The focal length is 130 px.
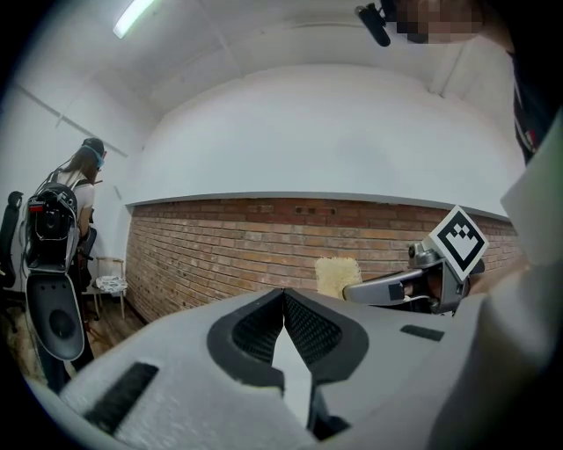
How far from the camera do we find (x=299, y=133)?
0.703m

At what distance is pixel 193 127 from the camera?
1.045m

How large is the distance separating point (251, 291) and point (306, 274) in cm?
34.1

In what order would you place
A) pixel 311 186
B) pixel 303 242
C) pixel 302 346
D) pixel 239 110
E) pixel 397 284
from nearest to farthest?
pixel 302 346 → pixel 397 284 → pixel 311 186 → pixel 303 242 → pixel 239 110

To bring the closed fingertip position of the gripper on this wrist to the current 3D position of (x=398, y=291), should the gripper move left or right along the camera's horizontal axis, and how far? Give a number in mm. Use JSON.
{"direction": "right", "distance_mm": 122}

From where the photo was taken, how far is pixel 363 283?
0.480 ft

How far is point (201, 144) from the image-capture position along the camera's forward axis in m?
0.914

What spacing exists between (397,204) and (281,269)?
0.775 m

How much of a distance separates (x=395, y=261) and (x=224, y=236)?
103.8 cm

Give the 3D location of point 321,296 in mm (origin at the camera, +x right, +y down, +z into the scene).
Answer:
(30, 55, 90)

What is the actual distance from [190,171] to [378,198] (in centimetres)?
125.2

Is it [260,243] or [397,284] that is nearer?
[397,284]

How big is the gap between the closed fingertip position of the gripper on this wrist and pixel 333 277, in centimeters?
9.6

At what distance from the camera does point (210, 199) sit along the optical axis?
36.78 inches

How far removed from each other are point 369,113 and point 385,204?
613mm

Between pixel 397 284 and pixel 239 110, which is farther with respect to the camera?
pixel 239 110

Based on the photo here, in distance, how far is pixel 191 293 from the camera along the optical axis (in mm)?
815

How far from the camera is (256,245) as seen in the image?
2.549 ft

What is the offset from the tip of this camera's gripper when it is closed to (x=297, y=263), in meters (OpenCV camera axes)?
(0.078, 0.162, 0.594)

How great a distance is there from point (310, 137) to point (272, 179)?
0.341 meters

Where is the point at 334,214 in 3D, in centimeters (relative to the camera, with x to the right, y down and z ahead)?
(29.5, -5.0, 71.2)

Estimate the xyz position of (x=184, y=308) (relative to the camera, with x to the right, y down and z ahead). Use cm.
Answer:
(-77.4, 67.1, 80.8)

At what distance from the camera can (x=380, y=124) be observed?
596 mm

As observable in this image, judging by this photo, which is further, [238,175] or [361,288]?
[238,175]

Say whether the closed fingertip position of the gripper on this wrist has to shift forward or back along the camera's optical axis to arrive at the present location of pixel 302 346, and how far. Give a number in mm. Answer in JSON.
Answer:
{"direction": "back", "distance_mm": 35}

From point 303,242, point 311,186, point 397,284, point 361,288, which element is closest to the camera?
point 397,284

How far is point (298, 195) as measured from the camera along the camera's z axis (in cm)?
67.8
